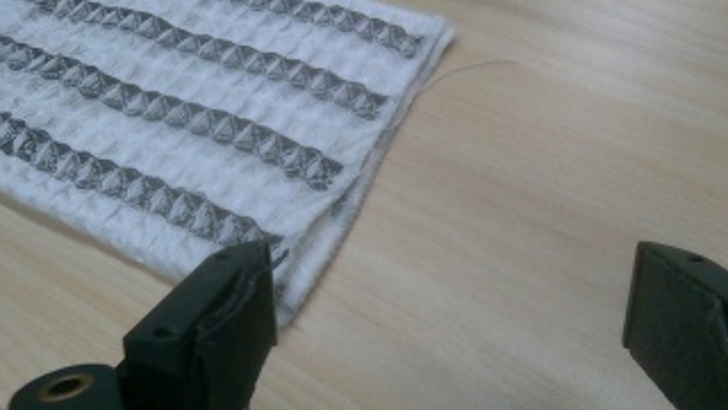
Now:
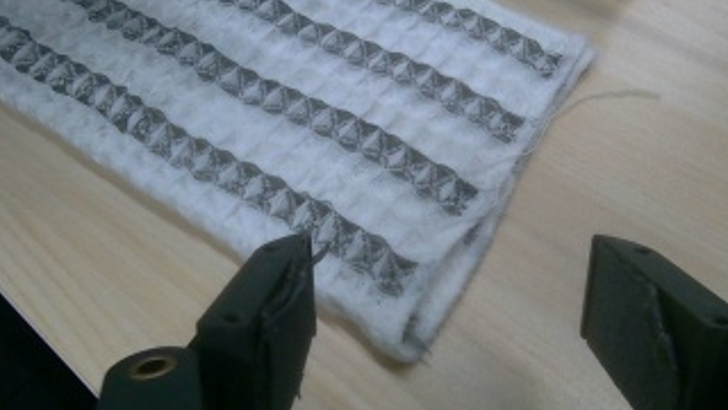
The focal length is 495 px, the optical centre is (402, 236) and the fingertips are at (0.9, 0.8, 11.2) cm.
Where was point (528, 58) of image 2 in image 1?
[394, 42]
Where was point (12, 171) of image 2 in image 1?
out of view
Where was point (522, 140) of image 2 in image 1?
[385, 115]
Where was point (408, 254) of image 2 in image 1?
[275, 230]
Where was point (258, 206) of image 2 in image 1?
[139, 206]
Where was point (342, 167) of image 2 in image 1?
[216, 161]
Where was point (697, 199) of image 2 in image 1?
[554, 150]
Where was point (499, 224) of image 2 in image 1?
[366, 194]
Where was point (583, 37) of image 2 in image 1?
[443, 17]
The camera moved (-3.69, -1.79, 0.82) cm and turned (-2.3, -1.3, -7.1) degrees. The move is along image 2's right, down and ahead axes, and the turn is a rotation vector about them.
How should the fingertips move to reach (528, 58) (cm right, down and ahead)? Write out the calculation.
Same point in image 1: (394, 42)
Lens distortion: small
Corrected for the turn = (394, 42) rotated by (2.3, 1.3, 7.1) degrees = (431, 20)
Shift in x = 431 - 528 = -97 px
Pixels from centre = 431 - 402 = 29 px
Depth = (focal length * move right - pixels from centre * move ahead) / shift = (495 * (-3.69) - 29 * 0.82) / (-97) = (-1826.55 - 23.78) / (-97) = -1850.33 / (-97) = 19.1 cm
Right of the camera = (x - centre x) * depth / focal length = (528 - 402) * 19.1 / 495 = 4.9 cm
Down from the camera = (y - centre y) * depth / focal length = (58 - 236) * 19.1 / 495 = -6.9 cm
From the fingertips = (right, down, depth) - fingertips = (4.9, -6.9, 19.1) - (0.9, 0.8, 11.2) = (4.0, -7.7, 7.9) cm
Between the fingers? no
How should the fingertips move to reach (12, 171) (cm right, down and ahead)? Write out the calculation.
Same point in image 1: out of view, so can't triangulate
Depth ≈ 17.0 cm
Right of the camera ≈ -13.6 cm
Down from the camera ≈ -2.2 cm
From the fingertips = (right, down, depth) - fingertips = (-13.6, -2.2, 17.0) - (0.9, 0.8, 11.2) = (-14.5, -3.0, 5.8) cm
Between the fingers? no
